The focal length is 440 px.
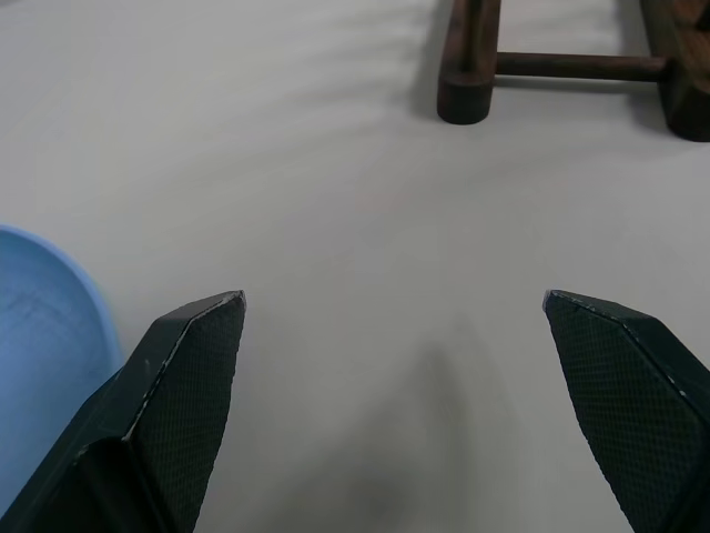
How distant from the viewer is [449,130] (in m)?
0.193

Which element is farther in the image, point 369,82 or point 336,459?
point 369,82

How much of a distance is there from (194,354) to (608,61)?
213 mm

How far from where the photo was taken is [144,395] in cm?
6.1

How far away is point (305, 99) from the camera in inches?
8.42

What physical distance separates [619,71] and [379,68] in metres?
0.111

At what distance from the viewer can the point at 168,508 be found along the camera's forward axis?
2.47 inches

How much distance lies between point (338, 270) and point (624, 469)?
0.322 ft

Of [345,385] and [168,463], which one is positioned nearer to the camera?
[168,463]

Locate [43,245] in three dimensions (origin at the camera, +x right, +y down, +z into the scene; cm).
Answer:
(-10.7, -0.7, 14.9)

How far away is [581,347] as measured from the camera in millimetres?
87

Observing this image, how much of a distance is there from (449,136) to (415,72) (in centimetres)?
5.1

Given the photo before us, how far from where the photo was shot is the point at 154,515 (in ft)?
0.202

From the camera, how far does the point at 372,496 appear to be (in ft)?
0.359

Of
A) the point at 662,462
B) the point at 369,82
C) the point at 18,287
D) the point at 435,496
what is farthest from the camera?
the point at 369,82

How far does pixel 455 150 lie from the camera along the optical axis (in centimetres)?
18.4

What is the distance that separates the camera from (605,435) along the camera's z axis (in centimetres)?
7.8

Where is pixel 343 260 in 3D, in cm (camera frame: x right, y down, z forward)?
(-0.4, -0.2, 15.3)

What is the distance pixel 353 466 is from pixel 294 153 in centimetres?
13.0

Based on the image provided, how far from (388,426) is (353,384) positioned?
0.015m

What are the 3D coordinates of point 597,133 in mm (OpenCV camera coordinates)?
(102, -56, 184)

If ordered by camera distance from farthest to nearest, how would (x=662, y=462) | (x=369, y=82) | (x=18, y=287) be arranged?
(x=369, y=82) → (x=18, y=287) → (x=662, y=462)

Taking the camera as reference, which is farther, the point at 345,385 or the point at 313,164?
the point at 313,164
